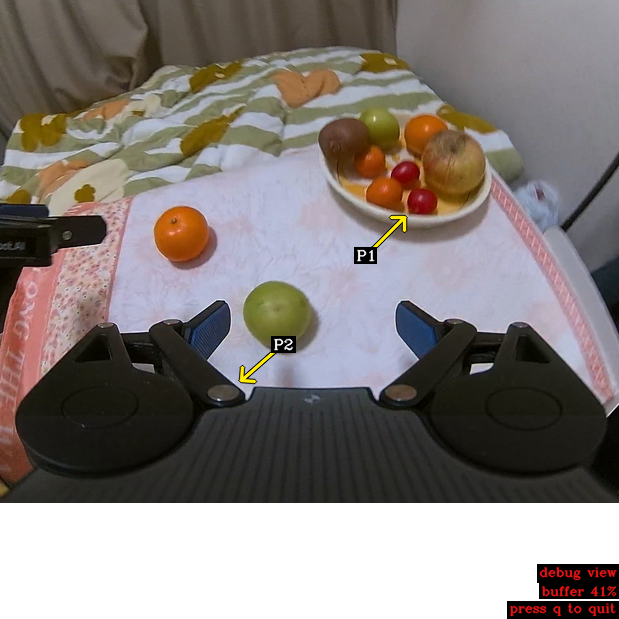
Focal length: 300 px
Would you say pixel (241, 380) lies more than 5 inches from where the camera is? yep
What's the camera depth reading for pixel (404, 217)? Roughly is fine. 10 inches
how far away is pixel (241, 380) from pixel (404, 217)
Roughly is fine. 8 inches
